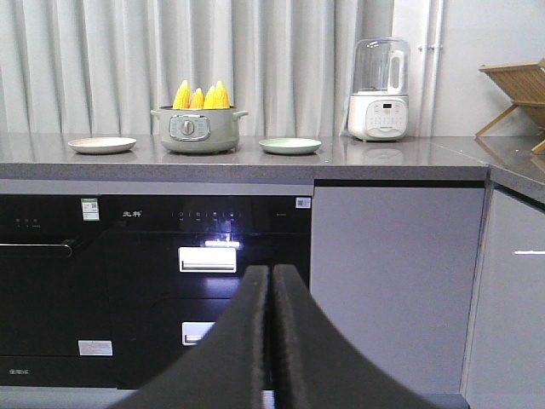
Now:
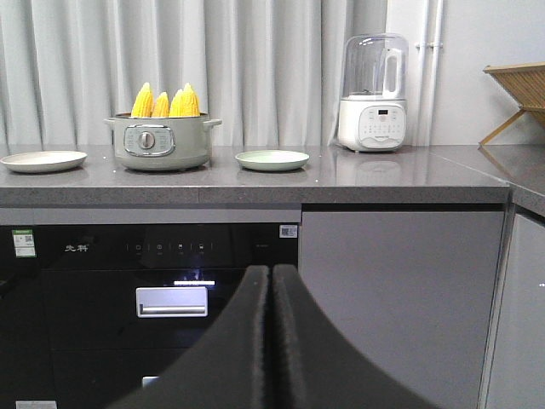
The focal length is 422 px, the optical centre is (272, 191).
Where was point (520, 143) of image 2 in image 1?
[514, 135]
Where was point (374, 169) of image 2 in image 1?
[377, 154]
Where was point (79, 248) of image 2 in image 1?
[134, 214]
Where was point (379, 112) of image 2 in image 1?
[384, 105]
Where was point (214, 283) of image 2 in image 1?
[241, 244]
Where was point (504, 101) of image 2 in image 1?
[498, 97]
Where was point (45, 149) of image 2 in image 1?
[97, 136]
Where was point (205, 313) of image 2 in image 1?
[234, 270]
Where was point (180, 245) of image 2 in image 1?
[214, 213]
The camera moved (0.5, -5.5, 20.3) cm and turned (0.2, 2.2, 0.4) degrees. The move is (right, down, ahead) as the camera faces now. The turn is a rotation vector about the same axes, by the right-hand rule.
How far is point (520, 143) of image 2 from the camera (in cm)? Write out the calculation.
In image 1: (514, 135)
Lens distortion: small
Without the rotation = (514, 135) rotated by (-0.2, -2.2, -0.4) degrees = (492, 136)
Parallax in x = 492 - 520 = -28 px
Pixels from centre = 492 - 272 = 220 px
Depth = (focal length · move right - pixels from centre · move ahead) / parallax = (422 · 0.5 - 220 · 20.3) / (-28) = (211 - 4466) / (-28) = -4255 / (-28) = 152.0 cm
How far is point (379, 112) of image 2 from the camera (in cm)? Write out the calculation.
In image 1: (384, 105)
Lens distortion: small
Without the rotation = (384, 105) rotated by (-0.2, -2.2, -0.4) degrees = (366, 107)
Parallax in x = 366 - 379 = -13 px
Pixels from centre = 366 - 272 = 94 px
Depth = (focal length · move right - pixels from centre · move ahead) / parallax = (422 · 0.5 - 94 · 20.3) / (-13) = (211 - 1908.2) / (-13) = -1697.2 / (-13) = 130.6 cm
